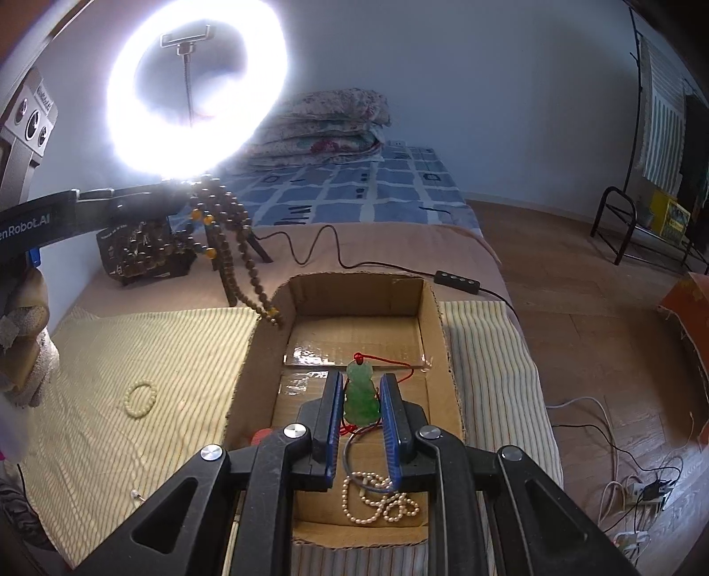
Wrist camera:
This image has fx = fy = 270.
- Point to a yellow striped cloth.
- <133, 354>
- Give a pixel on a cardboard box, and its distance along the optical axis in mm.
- <253, 377>, 236mm
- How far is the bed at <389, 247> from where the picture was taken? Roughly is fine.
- Somewhere near 475mm.
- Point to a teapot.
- This photo doesn't show any teapot.
